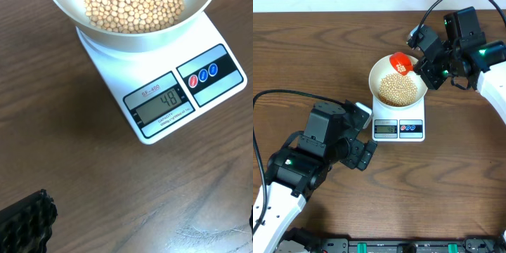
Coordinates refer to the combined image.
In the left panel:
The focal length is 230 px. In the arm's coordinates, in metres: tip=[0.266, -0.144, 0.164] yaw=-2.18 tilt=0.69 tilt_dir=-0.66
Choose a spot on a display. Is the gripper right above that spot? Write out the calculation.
Display: pixel (164, 105)
Going straight down, the gripper lands at: (147, 190)
Error right in the image: about 0.017 m
Error up in the image: about 0.098 m
Image right, in the arm's axes = (cos(yaw), sin(yaw)) = (cos(-2.18), sin(-2.18)) = (-0.572, -0.820)
Image up, in the arm's axes = (-sin(yaw), cos(yaw)) = (0.820, -0.572)
Move = error right * image right + error up * image up = 0.017 * (-0.572, -0.820) + 0.098 * (0.820, -0.572) = (0.071, -0.070) m
Goal = tip + move = (0.266, -0.144) + (0.071, -0.070) = (0.337, -0.214) m
Length of the move = sqrt(0.071^2 + (-0.070)^2) = 0.100 m
Lined up (within 0.02 m)? 0.100 >= 0.02, so no
